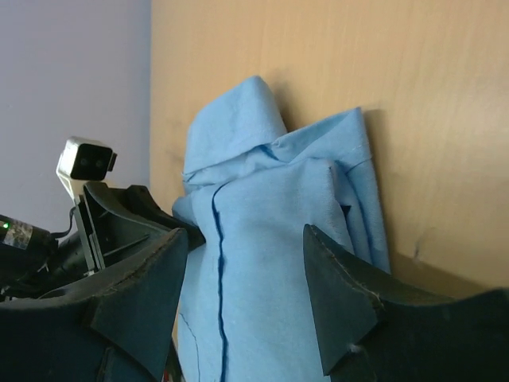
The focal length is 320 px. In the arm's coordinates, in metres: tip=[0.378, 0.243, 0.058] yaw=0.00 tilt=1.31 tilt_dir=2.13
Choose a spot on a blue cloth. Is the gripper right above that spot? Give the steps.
Blue cloth: at (258, 181)
Going straight down, the gripper lands at: (279, 232)
Offset right in the picture ≈ -0.013 m
Offset up in the picture ≈ 0.027 m
Picture right, in the arm's axes = (cos(yaw), sin(yaw)) = (cos(0.00), sin(0.00)) = (1.000, 0.000)
Picture up, in the arm's axes = (-sin(yaw), cos(yaw)) = (0.000, 1.000)
Move = offset right * picture right + offset up * picture up = -0.013 * (1.000, 0.000) + 0.027 * (0.000, 1.000) = (-0.013, 0.027) m
Target = tip + move = (0.378, 0.243) + (-0.013, 0.027) = (0.365, 0.270) m
Distance to move = sqrt((-0.013)^2 + 0.027^2) = 0.030 m
Lined up (within 0.02 m)? 0.030 >= 0.02, so no
